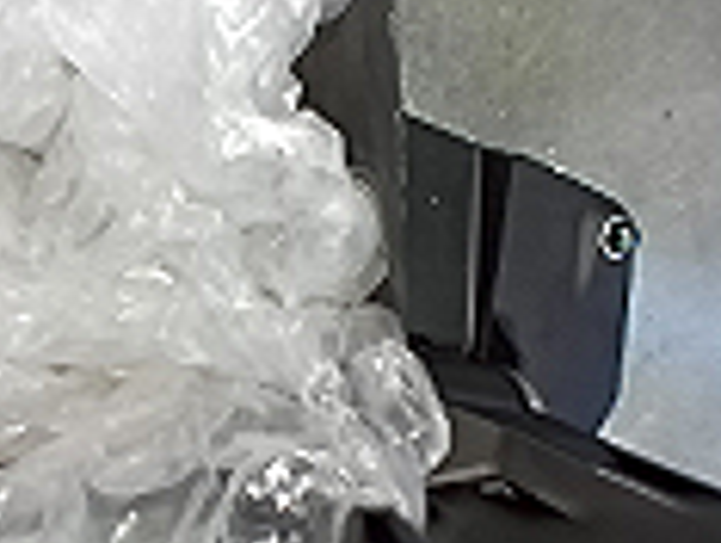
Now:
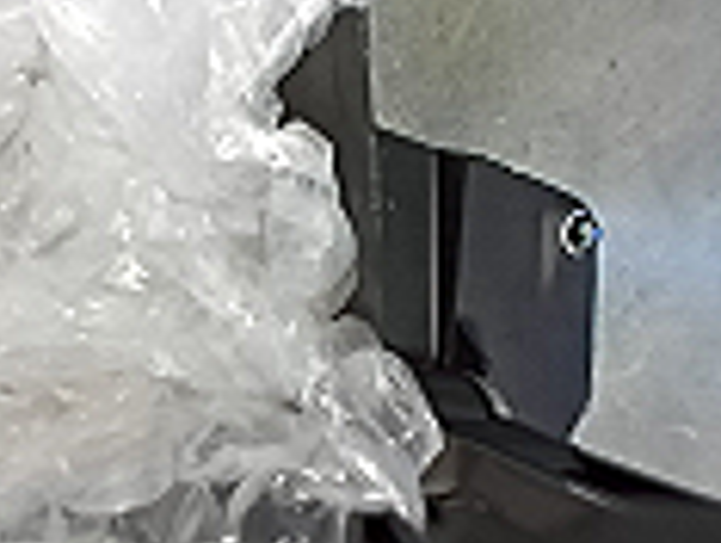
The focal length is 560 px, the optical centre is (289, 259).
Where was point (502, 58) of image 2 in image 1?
[562, 90]
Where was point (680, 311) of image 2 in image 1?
[698, 369]
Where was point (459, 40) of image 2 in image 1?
[523, 66]
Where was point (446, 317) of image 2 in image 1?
[483, 313]
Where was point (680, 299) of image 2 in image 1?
[700, 357]
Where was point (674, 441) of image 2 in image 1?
hidden
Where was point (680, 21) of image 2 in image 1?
out of view
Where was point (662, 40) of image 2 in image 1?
out of view
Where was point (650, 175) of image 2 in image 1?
[688, 230]
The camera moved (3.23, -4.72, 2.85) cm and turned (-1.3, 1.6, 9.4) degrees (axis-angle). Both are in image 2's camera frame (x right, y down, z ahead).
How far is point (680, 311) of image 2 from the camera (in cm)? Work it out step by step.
Match in image 1: (698, 369)
Lens distortion: small
Without the rotation = (698, 369) rotated by (1.3, -1.6, -9.4) degrees = (685, 289)
Parallax in y = 289 − 311 = -22 px
Pixels from centre = 289 − 259 = 30 px
Depth = (focal length × move down − pixels from centre × move ahead) / parallax = (560 × (-4.72) − 30 × 2.85) / (-22) = (-2643.2 − 85.5) / (-22) = -2728.7 / (-22) = 124.0 cm
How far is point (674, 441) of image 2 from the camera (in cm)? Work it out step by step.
Match in image 1: hidden, so can't triangulate
Estimated depth ≈ 125.5 cm
